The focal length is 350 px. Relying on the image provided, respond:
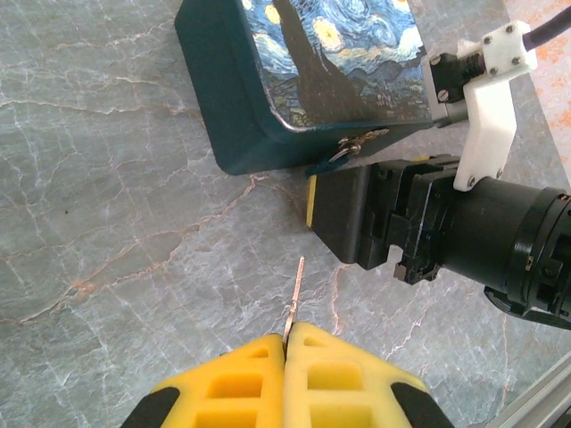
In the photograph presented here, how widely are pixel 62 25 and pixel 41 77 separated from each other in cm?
3.7

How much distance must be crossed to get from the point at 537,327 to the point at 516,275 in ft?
1.120

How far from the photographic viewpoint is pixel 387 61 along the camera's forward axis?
242 millimetres

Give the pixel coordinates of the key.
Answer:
[297,289]

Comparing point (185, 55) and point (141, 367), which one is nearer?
point (141, 367)

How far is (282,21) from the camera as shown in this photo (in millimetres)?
193

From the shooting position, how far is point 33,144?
0.579ft

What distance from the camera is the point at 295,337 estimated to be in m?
0.086

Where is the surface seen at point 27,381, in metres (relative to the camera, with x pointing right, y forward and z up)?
(-0.111, 0.152, -0.073)

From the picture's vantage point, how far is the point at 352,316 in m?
0.264

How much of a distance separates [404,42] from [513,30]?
117 millimetres

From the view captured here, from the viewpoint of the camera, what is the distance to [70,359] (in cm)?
16.2

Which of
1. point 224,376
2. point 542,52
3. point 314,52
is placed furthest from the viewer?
point 542,52

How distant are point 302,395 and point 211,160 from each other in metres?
0.190

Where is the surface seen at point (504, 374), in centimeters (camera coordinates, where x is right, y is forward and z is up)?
(22.9, 35.6, -16.3)

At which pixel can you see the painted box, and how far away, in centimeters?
(293,79), 18.6 centimeters

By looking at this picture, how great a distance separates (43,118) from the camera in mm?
182

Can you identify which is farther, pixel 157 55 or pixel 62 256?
pixel 157 55

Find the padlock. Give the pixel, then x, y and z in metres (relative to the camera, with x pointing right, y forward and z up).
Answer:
(326,163), at (0.034, 0.261, 0.038)

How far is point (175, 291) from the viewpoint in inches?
7.76
